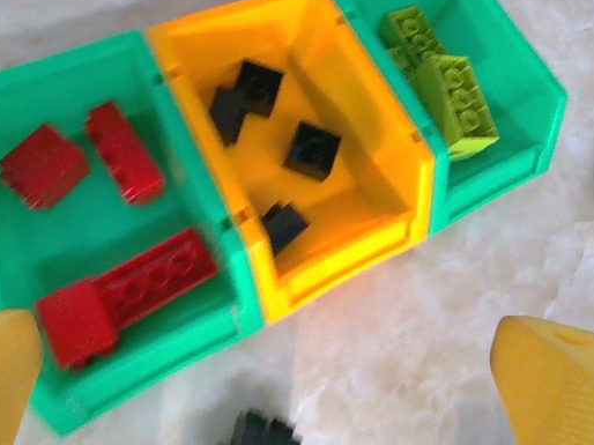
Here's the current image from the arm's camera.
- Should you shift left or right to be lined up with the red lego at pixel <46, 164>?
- Left
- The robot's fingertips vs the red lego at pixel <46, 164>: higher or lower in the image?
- Lower
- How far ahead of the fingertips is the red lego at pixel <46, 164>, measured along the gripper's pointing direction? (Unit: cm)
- 17.1 centimetres
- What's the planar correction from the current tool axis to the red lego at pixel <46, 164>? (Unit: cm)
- Left: 12.9 centimetres, down: 4.2 centimetres
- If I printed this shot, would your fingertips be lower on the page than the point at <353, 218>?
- Yes
